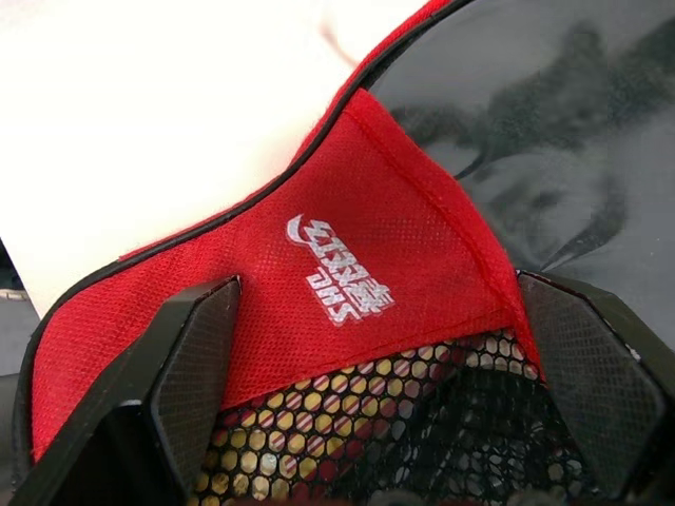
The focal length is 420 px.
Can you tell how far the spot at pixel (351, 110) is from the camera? 4.8 inches
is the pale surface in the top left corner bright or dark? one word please bright
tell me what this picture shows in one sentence a close-up of a red and black bag or case with a white dhs logo, a mesh section and a shiny dark panel, with two dark gripper fingers at the lower edges of the view.
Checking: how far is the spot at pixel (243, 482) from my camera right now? 3.4 inches
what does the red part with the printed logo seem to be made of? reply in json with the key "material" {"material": "fabric"}
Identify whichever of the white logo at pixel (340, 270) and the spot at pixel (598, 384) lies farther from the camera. the white logo at pixel (340, 270)
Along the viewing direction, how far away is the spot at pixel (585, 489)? 3.0 inches
